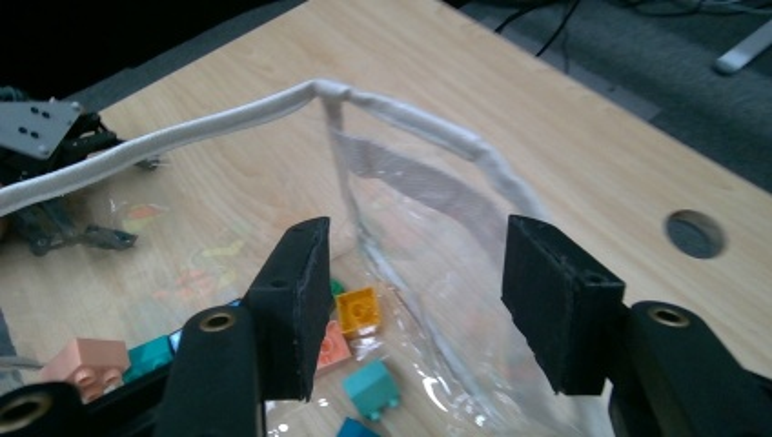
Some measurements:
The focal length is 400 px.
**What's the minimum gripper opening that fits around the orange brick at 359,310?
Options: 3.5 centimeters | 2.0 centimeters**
3.5 centimeters

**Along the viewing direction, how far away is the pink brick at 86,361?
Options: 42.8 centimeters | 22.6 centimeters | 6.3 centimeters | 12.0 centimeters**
22.6 centimeters

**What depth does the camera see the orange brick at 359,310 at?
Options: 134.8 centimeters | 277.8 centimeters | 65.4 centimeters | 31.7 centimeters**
31.7 centimeters

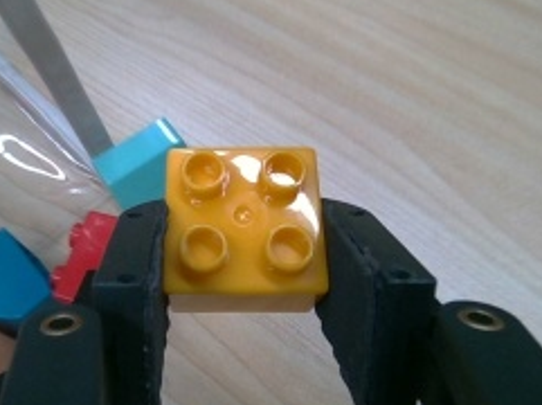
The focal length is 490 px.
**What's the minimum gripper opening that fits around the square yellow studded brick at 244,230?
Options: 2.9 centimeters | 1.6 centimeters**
2.9 centimeters

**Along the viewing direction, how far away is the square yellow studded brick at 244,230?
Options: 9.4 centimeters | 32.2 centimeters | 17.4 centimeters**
9.4 centimeters

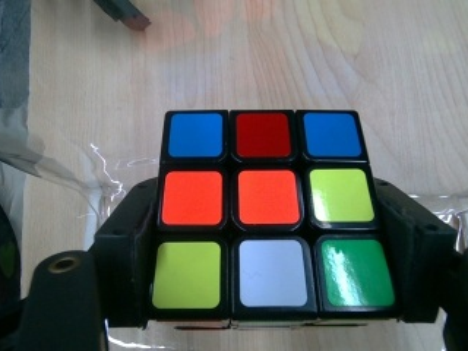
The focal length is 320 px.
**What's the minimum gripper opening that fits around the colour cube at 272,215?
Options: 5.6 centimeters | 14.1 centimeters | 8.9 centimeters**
5.6 centimeters

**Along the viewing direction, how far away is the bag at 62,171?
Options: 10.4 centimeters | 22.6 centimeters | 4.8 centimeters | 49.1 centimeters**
22.6 centimeters

